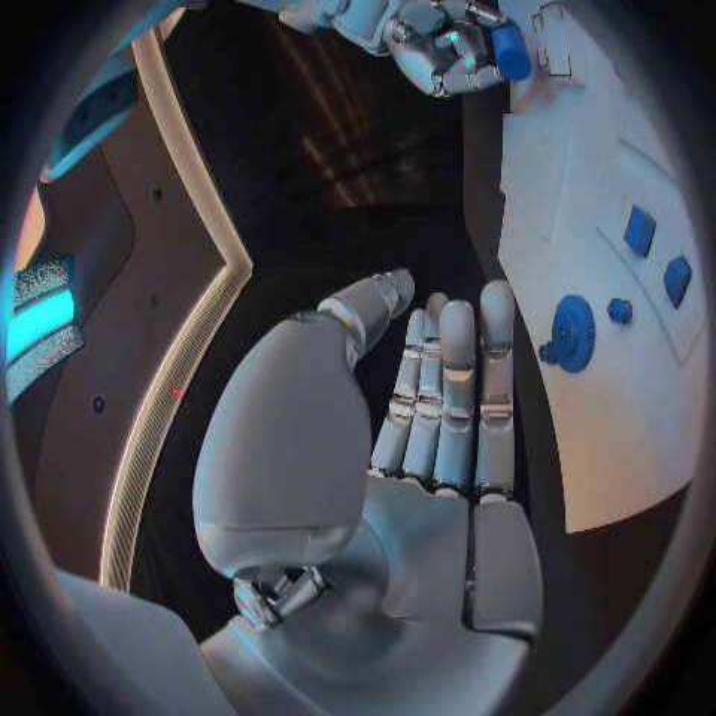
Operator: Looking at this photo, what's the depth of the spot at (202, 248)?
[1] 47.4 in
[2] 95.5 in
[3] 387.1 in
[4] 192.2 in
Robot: 1
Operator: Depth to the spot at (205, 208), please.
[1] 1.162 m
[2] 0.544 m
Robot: 1
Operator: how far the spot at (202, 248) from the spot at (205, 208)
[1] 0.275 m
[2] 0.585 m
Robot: 1
